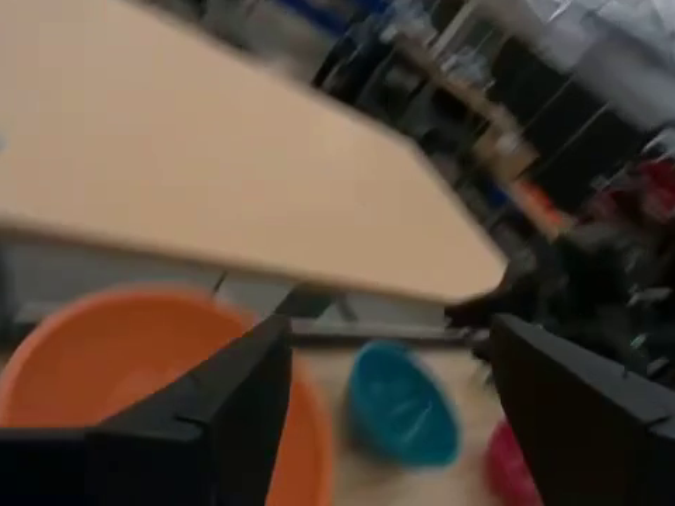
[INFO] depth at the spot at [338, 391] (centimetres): 54.8
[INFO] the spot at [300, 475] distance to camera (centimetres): 33.8
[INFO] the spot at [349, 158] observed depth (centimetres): 106.2
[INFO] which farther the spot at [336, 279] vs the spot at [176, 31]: spot at [176, 31]
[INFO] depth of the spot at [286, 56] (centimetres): 389.4
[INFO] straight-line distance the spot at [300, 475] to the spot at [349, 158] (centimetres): 82.2
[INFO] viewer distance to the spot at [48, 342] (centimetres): 29.2
